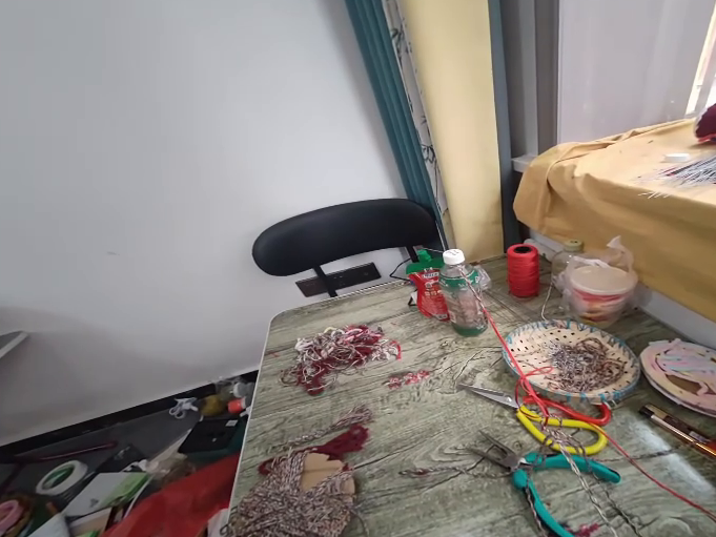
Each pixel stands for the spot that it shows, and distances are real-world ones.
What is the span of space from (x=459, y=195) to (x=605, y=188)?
0.311 meters

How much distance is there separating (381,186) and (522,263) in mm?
498

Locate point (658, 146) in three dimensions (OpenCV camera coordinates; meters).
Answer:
(0.496, -0.274, 0.450)

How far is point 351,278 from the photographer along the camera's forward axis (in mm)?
1147

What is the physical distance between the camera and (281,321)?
0.815 metres

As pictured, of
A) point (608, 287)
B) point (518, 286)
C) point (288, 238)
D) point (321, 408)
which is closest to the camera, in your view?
point (608, 287)

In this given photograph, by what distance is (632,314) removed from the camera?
0.497 metres

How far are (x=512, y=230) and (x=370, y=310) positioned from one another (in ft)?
1.404

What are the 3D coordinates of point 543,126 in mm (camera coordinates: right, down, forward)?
(327, -342, 529)

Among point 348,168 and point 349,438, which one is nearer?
point 349,438

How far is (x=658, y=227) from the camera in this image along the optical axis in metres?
0.335

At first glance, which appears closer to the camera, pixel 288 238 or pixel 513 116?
pixel 513 116

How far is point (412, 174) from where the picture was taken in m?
0.828

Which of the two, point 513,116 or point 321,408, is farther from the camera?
point 513,116

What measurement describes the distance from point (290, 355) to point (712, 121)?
88.8cm

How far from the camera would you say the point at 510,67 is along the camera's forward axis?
55.9 cm

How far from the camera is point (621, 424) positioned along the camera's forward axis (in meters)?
0.357

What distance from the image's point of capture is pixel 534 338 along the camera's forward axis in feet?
1.686

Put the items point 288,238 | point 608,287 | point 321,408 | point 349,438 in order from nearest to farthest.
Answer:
point 608,287, point 349,438, point 321,408, point 288,238

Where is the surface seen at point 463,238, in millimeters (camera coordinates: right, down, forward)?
(251, -95, 761)

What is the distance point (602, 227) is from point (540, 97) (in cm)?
32.4

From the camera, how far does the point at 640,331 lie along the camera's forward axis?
0.462 metres

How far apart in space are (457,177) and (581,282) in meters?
0.368
